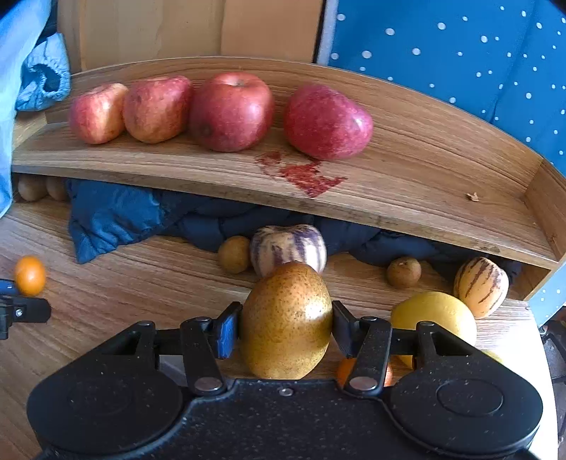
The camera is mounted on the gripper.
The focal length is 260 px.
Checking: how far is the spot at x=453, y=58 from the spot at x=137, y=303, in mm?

338 millimeters

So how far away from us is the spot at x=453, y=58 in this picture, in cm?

15.9 centimeters

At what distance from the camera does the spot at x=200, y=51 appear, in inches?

8.0 inches

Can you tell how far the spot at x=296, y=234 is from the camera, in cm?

17.1 centimeters

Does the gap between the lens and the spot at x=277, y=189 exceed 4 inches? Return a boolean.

true

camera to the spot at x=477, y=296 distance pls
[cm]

16.8 centimeters

